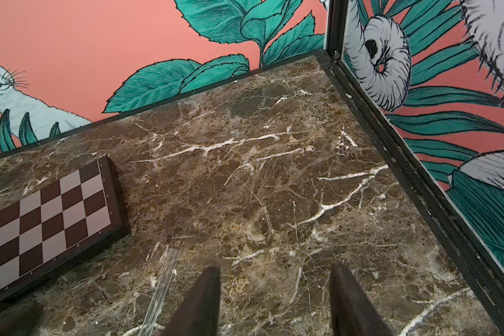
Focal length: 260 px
- shift to point the jaws at the tube at column 160, row 288: left 15.6 centimeters, down 26.1 centimeters
- the tube at column 160, row 288 axial distance ahead of gripper: 17.0 centimeters
